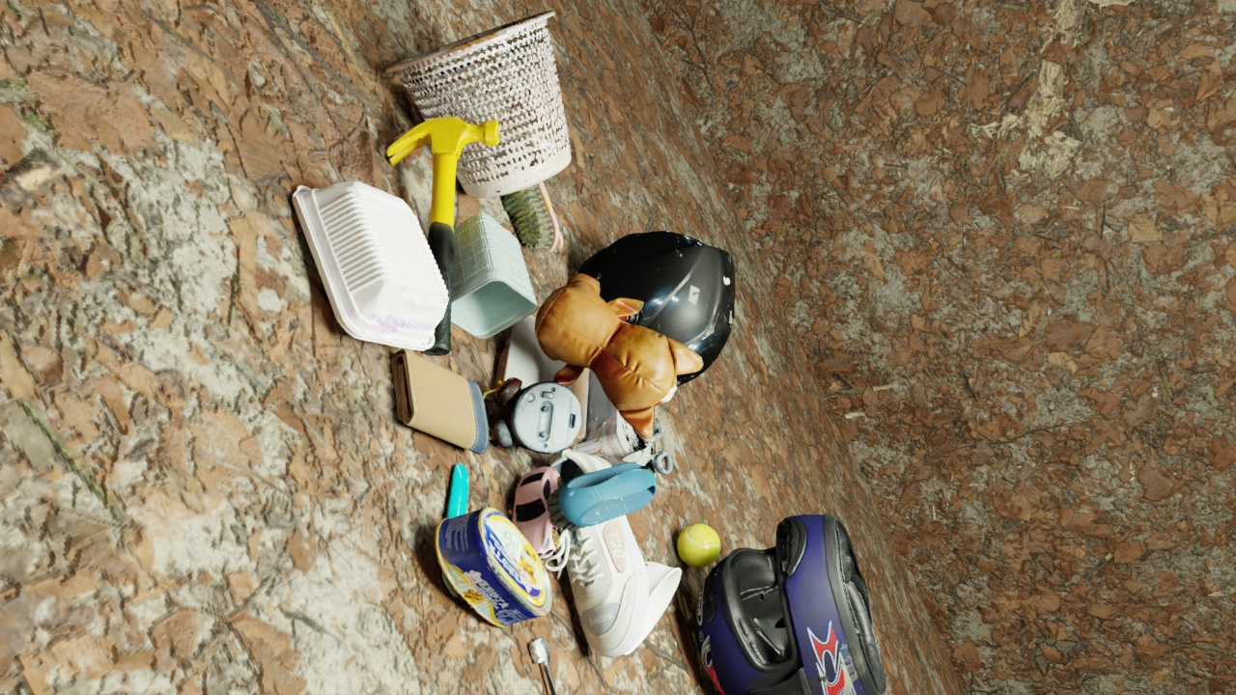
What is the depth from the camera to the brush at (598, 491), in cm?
96.2
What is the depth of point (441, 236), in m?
0.984
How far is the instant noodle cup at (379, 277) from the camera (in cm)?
88.1
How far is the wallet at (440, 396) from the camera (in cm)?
91.2
